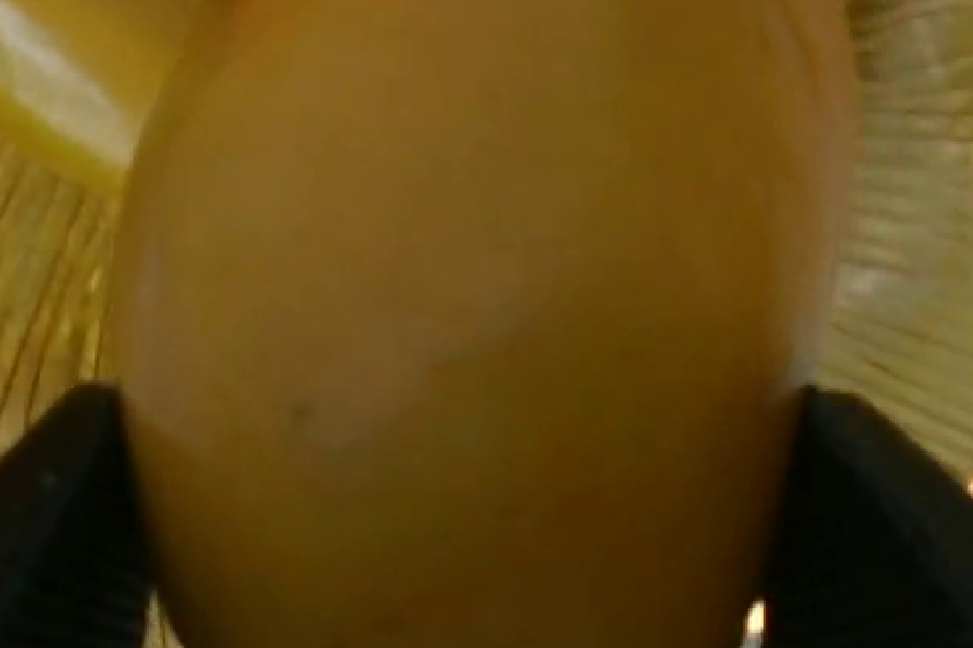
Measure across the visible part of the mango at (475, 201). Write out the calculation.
Real span ~ 5.4 cm
Endpoints: (139, 158), (833, 248)
Apparent span = sqrt((833 - 139)**2 + (248 - 158)**2) = 700 px
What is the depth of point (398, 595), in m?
0.093
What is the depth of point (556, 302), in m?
0.095
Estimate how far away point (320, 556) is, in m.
0.093
